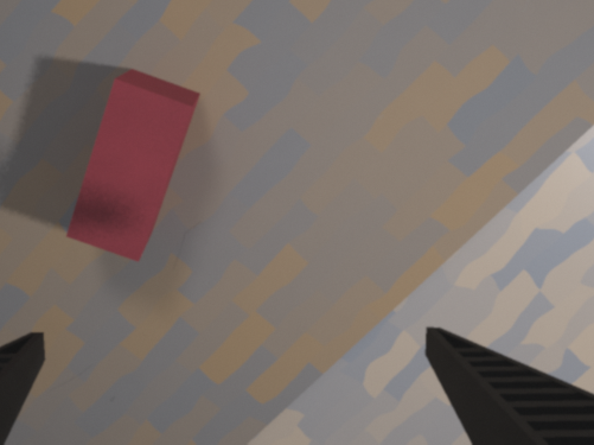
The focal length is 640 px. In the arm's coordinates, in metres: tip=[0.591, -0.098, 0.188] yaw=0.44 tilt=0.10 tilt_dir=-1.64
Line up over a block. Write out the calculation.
Block: pixel (132, 163)
Going straight down, the gripper lands at: (245, 202)
Offset right in the image: about -0.037 m
Offset up in the image: about 0.023 m
Image right, in the arm's axes = (cos(yaw), sin(yaw)) = (cos(0.44), sin(0.44)) = (0.905, 0.426)
Image up, in the arm's axes = (-sin(yaw), cos(yaw)) = (-0.426, 0.905)
Move = offset right * image right + offset up * image up = -0.037 * (0.905, 0.426) + 0.023 * (-0.426, 0.905) = (-0.043, 0.005) m
Goal = tip + move = (0.591, -0.098) + (-0.043, 0.005) = (0.548, -0.093) m
Length of the move = sqrt((-0.043)^2 + 0.005^2) = 0.043 m
Lined up before moving (within 0.02 m)? 0.043 >= 0.02, so no
